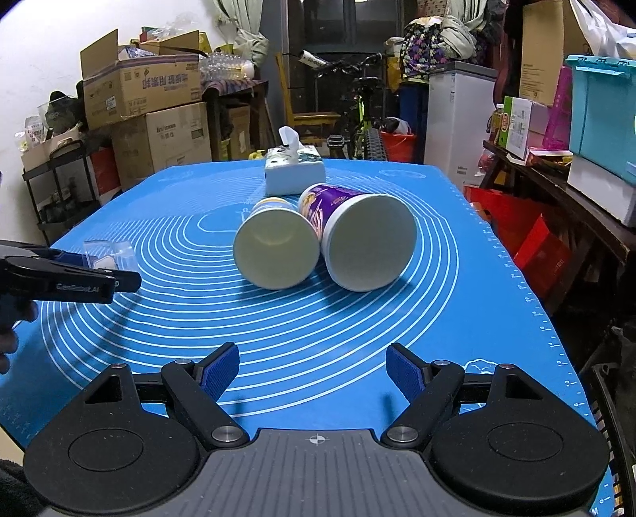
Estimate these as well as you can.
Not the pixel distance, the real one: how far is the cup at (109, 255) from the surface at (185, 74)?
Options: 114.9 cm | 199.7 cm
114.9 cm
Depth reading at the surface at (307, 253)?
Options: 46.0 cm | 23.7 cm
23.7 cm
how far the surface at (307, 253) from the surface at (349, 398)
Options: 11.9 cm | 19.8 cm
11.9 cm
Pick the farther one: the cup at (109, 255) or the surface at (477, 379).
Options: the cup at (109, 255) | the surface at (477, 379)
the cup at (109, 255)
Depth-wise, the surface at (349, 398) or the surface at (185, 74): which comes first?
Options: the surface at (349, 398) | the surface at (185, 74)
the surface at (349, 398)
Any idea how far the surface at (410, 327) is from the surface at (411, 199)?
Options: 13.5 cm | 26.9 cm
26.9 cm
